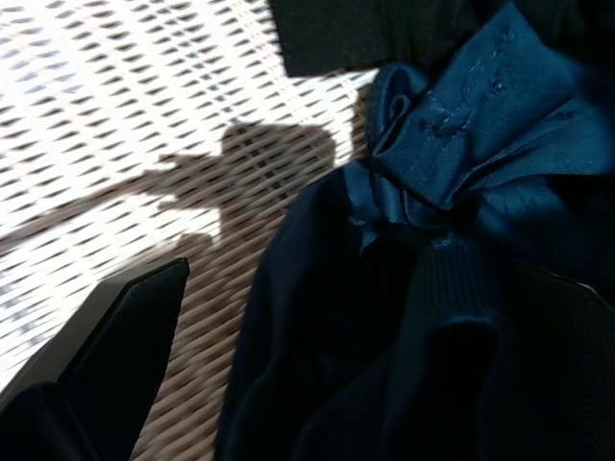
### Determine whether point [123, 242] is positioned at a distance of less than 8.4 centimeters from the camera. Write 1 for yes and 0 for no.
0

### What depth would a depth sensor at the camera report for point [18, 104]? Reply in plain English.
13.0 centimeters or so.

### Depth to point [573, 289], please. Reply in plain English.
It's 7.9 centimeters away.

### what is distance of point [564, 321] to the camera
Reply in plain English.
Close to 8.1 centimeters.

